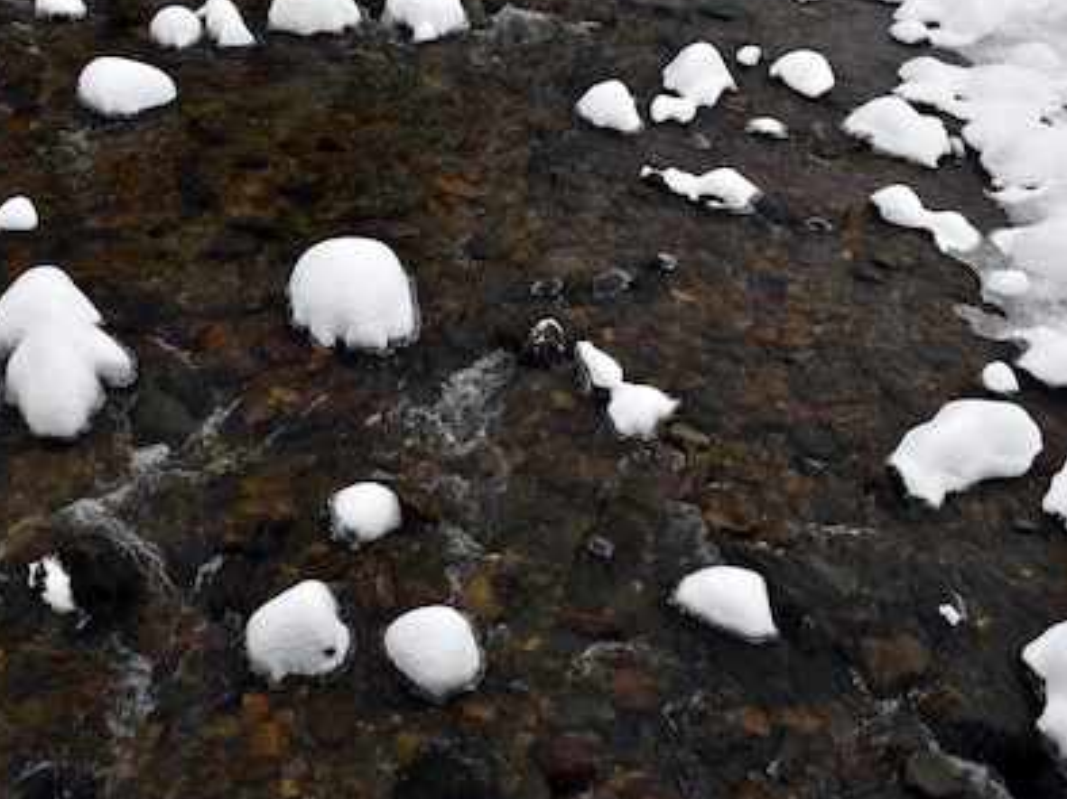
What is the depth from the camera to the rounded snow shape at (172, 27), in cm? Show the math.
Edges: (148, 27), (203, 27)
True size parallel to the image plane ≈ 32.9 cm
Size in the image = 203 - 148 = 55 px
Focal length ≈ 1140 px
Distance = focal length · true size / size in the image = 1140 · 32.9 / 55 = 681.9 cm
